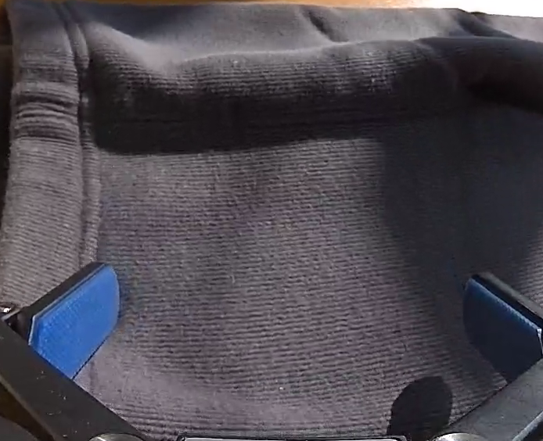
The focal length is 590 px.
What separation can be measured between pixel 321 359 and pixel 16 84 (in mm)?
124

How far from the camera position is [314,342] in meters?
0.157

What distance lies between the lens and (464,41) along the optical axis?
0.736ft

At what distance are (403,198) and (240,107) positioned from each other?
0.061m

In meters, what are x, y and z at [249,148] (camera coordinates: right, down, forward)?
(-0.007, -0.023, 0.190)

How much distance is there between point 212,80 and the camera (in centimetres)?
18.9

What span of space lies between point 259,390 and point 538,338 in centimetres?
7.1

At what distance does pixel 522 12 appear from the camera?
33.6 cm

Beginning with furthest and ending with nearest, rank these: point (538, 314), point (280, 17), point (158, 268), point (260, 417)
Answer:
point (280, 17) > point (158, 268) > point (260, 417) > point (538, 314)

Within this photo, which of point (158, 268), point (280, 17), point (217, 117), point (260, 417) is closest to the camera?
point (260, 417)

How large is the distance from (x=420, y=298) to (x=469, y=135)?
0.252ft

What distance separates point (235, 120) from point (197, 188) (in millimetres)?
26

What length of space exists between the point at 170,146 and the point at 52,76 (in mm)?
45

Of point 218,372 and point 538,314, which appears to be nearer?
point 538,314

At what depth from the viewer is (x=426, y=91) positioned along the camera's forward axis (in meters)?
0.207

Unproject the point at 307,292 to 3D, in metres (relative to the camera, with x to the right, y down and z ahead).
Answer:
(0.010, 0.020, 0.167)

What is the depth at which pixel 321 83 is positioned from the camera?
7.76 inches

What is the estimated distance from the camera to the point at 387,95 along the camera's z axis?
0.662ft

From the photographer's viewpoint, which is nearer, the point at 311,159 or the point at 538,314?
the point at 538,314

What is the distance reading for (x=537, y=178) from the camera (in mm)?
211

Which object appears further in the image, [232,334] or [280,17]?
[280,17]

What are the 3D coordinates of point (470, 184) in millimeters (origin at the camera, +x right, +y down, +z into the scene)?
(70, -12, 201)

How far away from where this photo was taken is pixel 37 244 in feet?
0.489
